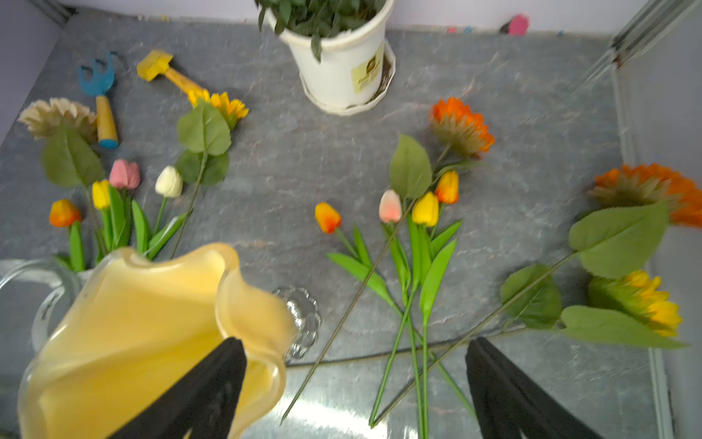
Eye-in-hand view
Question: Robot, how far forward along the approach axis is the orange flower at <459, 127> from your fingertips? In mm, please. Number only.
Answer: 285

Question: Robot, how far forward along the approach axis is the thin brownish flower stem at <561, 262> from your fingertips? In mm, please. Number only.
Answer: 193

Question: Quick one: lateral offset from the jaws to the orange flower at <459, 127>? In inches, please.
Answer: 5.6 right

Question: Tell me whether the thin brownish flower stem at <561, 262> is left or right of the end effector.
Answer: right

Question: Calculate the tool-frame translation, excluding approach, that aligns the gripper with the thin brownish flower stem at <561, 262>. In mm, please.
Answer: 264 right, 104 down

